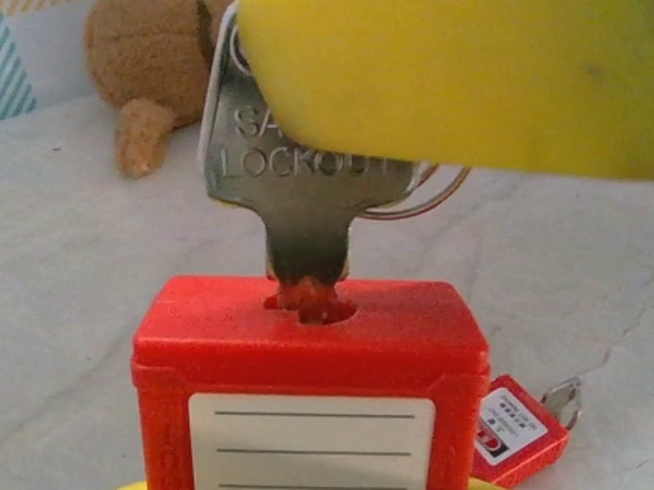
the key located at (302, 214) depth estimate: 65 millimetres.
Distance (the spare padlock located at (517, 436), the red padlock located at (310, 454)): 203 millimetres.
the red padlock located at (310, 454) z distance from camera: 62 millimetres.
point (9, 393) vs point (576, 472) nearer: Point (576, 472).
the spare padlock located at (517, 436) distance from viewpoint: 240 millimetres.
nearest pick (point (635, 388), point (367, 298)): Point (367, 298).
